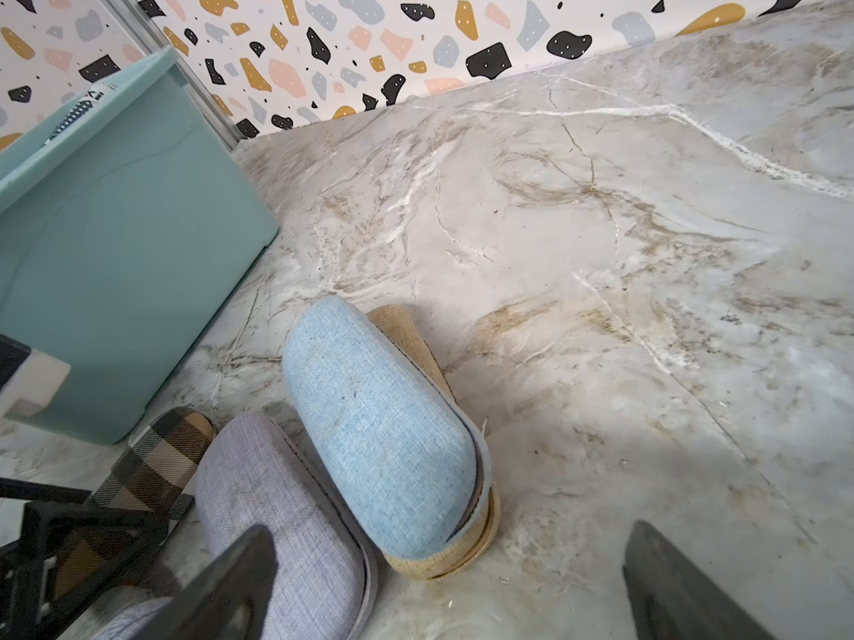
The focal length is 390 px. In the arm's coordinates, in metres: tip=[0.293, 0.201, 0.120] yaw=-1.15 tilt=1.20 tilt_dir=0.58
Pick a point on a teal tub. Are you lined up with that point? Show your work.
Teal tub: pixel (90, 246)
Where the gripper would land if lowered straight down: (541, 605)
Gap right in the picture ≈ -0.291 m
Gap up in the picture ≈ 0.209 m
Picture right, in the arm's axes = (cos(yaw), sin(yaw)) = (cos(-1.15), sin(-1.15)) = (0.408, -0.913)
Picture up, in the arm's axes = (-sin(yaw), cos(yaw)) = (0.913, 0.408)
Move = gap right × picture right + gap up × picture up = -0.291 × (0.408, -0.913) + 0.209 × (0.913, 0.408) = (0.072, 0.351) m
Target = tip + move = (0.293, 0.201) + (0.072, 0.351) = (0.365, 0.552) m
Length of the move = √(0.072² + 0.351²) = 0.358 m
Lined up (within 0.02 m)? 0.358 ≥ 0.02, so no
